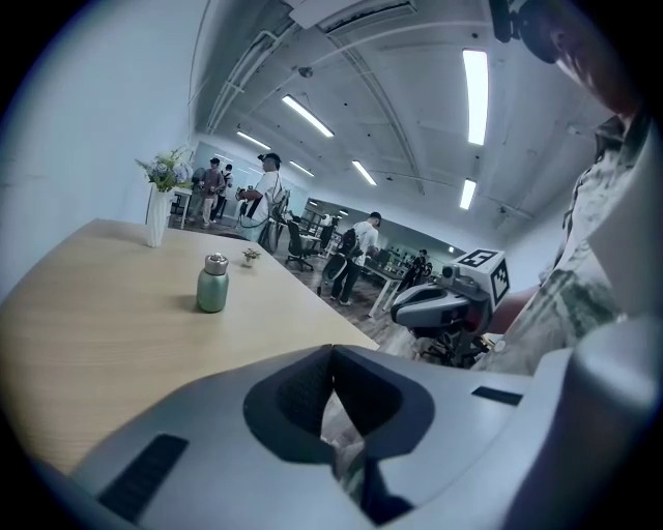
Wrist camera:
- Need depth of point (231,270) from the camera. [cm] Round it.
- 57cm or so.
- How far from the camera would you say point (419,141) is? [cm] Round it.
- That's 255cm.
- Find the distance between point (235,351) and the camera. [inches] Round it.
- About 11in from the camera.
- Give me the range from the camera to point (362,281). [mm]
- 4798mm.
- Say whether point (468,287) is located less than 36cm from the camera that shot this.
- Yep
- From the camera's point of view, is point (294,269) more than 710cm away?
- Nope
